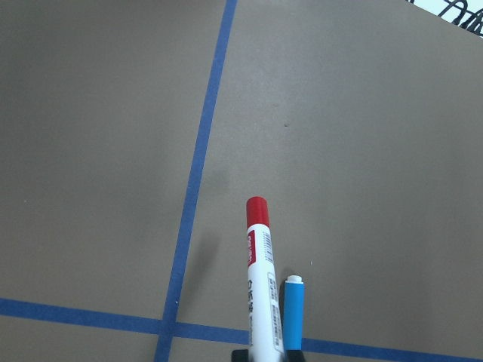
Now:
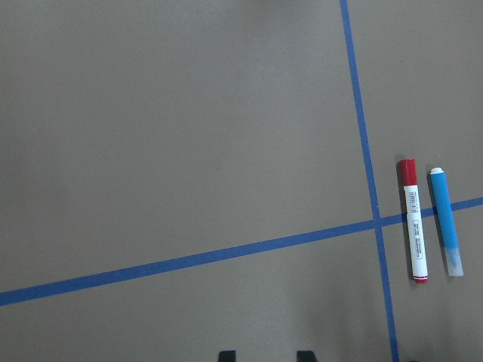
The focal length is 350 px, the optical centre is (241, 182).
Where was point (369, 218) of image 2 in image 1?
[155, 316]
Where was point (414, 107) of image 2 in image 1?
[289, 185]
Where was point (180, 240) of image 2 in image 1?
out of view
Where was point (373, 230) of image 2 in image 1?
[155, 337]
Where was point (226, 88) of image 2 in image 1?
out of view
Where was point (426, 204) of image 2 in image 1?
hidden
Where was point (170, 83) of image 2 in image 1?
out of view
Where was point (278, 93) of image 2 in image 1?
[77, 101]
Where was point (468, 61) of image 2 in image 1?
[390, 156]
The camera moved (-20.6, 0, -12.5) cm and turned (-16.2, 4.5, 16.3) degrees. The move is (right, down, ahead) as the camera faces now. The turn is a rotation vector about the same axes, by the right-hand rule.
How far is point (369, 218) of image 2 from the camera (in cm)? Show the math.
Same point in image 1: (155, 316)
Lens distortion: small
Corrected for the turn = (155, 316) rotated by (16.2, -4.5, -16.3) degrees = (158, 235)
Shift in x = 158 - 369 = -211 px
Pixels from centre = 158 - 241 = -83 px
Depth = (focal length * move right - pixels from centre * move ahead) / shift = (350 * (-20.6) - (-83) * (-12.5)) / (-211) = (-7210 - 1037.5) / (-211) = -8247.5 / (-211) = 39.1 cm
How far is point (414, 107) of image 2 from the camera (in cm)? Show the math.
Same point in image 1: (289, 185)
Lens distortion: small
Corrected for the turn = (289, 185) rotated by (16.2, -4.5, -16.3) degrees = (247, 75)
Shift in x = 247 - 414 = -167 px
Pixels from centre = 247 - 241 = 6 px
Depth = (focal length * move right - pixels from centre * move ahead) / shift = (350 * (-20.6) - 6 * (-12.5)) / (-167) = (-7210 - (-75)) / (-167) = -7135 / (-167) = 42.7 cm
